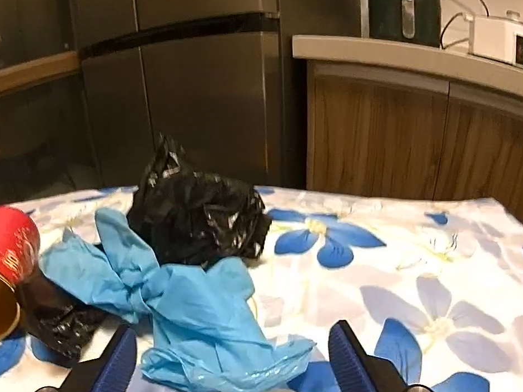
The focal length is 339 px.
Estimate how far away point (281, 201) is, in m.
0.323
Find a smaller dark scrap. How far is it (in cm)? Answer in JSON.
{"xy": [59, 318], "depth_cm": 16.1}
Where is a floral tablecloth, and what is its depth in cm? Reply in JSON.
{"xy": [485, 290], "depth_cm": 19.7}
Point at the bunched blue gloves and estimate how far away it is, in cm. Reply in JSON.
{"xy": [192, 301], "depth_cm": 14.3}
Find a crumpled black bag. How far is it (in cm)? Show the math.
Pixel: (198, 219)
Endpoints: (138, 185), (260, 255)
Size in pixels = sqrt((260 - 138)^2 + (255 - 185)^2) = 141 px
Real size: about 8.7 cm
Depth = focal length * real size / size in pixels = 339 * 8.7 / 141 = 20.9 cm
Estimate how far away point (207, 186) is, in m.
0.191
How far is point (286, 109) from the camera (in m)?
0.690
